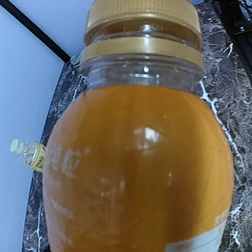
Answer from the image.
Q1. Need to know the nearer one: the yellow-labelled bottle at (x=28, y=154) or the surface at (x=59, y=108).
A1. The yellow-labelled bottle at (x=28, y=154), I think.

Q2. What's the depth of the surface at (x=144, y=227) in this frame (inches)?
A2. Depth: 1.8 in.

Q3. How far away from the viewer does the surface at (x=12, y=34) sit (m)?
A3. Looks like 0.668 m.

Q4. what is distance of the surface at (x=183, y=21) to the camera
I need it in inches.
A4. Close to 2.2 in.

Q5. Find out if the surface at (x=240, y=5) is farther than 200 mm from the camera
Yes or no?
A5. Yes.

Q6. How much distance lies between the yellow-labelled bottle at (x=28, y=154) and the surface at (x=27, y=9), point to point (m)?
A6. The distance is about 0.726 m.

